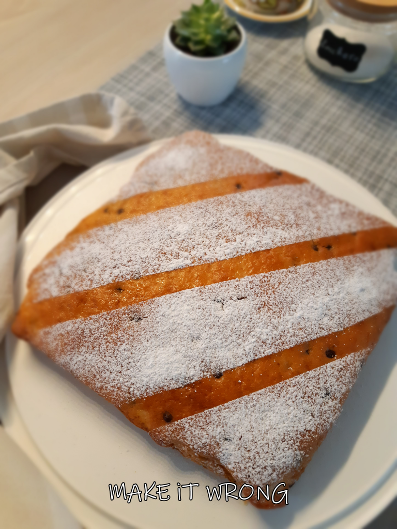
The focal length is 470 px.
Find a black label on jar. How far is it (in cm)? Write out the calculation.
Position in the image: (340, 51)
Edge pixels: (320, 42), (360, 61)
Size in pixels = sqrt((360 - 320)**2 + (61 - 42)**2) = 44 px
True size ~ 4.5 cm
Depth = focal length * true size / size in pixels = 470 * 4.5 / 44 = 48.1 cm
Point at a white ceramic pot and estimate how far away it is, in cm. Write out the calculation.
Position in the image: (204, 72)
Edge pixels: (167, 69), (240, 73)
Size in pixels = sqrt((240 - 167)**2 + (73 - 69)**2) = 73 px
True size ~ 6.7 cm
Depth = focal length * true size / size in pixels = 470 * 6.7 / 73 = 43.1 cm
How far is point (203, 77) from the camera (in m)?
0.43
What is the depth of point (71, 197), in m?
0.39
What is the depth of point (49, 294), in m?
0.32
